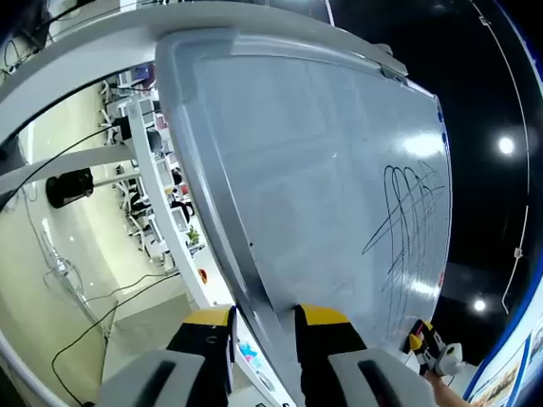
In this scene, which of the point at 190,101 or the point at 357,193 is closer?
the point at 190,101

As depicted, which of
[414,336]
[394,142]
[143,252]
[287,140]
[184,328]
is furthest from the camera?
[143,252]

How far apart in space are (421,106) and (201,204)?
33.8cm

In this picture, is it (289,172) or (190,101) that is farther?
(289,172)

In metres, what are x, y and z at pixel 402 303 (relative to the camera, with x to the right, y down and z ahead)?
(0.190, 0.143, 0.221)

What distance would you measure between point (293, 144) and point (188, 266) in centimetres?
30.9

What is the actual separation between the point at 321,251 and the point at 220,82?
4.48 inches

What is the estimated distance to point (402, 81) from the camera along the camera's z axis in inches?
7.22

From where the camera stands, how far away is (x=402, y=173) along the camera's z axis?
0.18m

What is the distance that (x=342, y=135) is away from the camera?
12.8cm

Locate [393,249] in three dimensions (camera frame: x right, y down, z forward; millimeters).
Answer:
(131, 49, 184)

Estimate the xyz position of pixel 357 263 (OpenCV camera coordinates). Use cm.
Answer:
(6.9, 4.8, 14.7)

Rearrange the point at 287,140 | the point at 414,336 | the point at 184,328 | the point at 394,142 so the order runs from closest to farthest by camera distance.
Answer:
the point at 184,328 → the point at 287,140 → the point at 394,142 → the point at 414,336

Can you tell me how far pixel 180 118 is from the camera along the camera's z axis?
0.08 metres

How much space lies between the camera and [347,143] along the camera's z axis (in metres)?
0.13

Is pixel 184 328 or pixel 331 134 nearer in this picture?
pixel 184 328

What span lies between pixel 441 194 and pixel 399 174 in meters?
0.23

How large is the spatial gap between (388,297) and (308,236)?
0.17 metres

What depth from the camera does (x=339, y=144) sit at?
0.13 metres

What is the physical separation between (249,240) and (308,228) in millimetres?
39

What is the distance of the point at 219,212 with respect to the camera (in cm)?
8.8

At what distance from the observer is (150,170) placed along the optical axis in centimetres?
28.8

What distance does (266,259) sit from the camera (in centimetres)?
10.2
